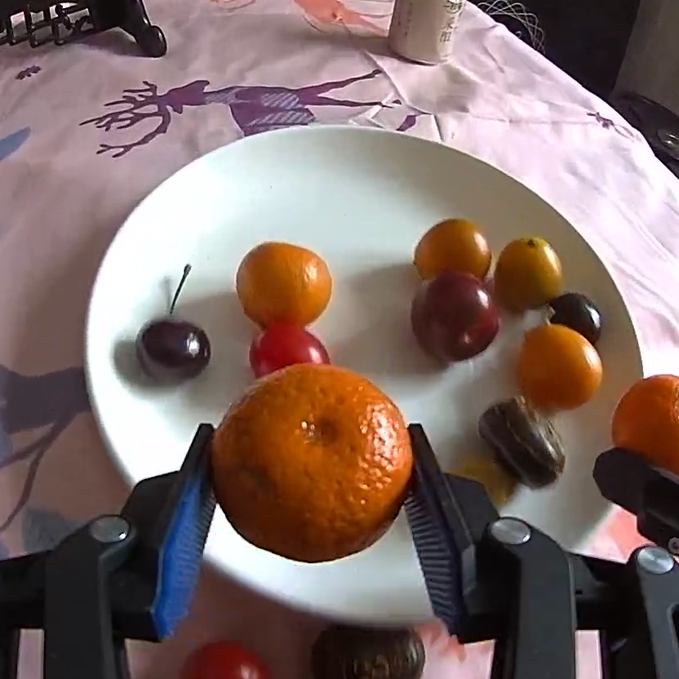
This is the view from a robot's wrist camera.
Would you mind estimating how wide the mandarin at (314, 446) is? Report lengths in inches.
I'd say 1.6 in.

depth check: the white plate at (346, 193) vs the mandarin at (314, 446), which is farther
The white plate.

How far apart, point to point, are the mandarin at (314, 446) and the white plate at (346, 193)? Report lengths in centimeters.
Best guess: 20.5 cm.

